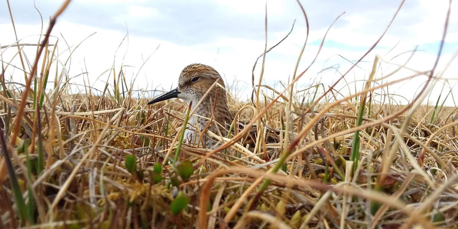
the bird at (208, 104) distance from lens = 24.2 cm
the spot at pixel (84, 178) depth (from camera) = 13.5 cm
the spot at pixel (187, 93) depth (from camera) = 25.5 cm
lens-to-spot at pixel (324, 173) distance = 14.9 cm
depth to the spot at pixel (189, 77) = 25.2 cm
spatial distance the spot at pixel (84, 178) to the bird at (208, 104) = 11.6 cm
